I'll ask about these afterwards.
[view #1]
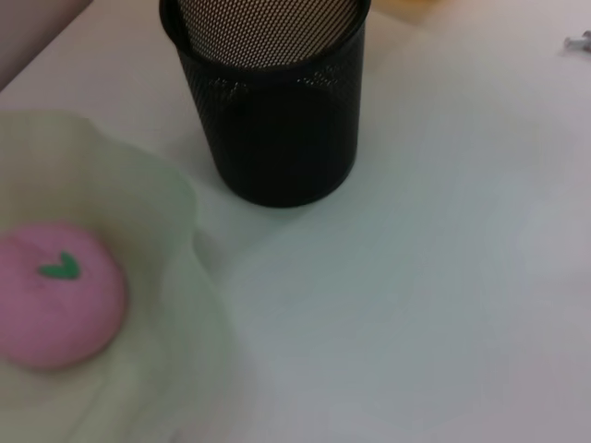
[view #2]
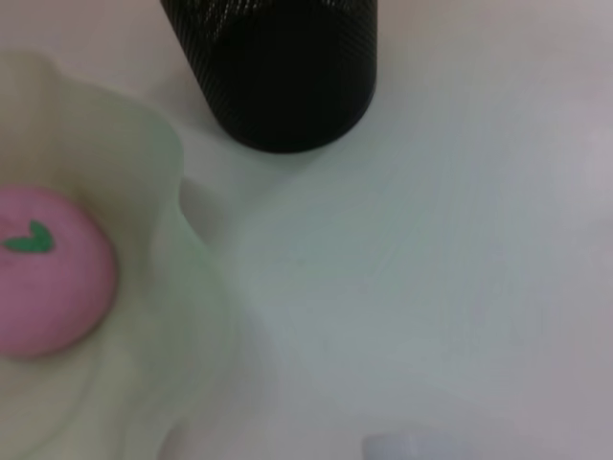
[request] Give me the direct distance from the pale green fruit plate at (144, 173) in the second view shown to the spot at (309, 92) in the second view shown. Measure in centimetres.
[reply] 6.8
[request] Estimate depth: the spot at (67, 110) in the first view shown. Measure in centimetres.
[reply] 33.2
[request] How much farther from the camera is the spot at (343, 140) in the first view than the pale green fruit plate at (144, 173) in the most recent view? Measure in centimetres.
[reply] 5.0
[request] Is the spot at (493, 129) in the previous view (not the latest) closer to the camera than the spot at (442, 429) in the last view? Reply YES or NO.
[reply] NO.
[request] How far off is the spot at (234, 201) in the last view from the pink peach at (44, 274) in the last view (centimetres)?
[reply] 8.1
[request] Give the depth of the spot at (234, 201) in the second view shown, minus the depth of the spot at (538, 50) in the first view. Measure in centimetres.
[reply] -8.2
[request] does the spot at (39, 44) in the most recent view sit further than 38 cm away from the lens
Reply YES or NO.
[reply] NO.
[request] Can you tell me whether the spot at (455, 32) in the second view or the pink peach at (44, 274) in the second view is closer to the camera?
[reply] pink peach at (44, 274) in the second view
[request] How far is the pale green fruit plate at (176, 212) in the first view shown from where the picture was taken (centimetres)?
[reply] 24.3
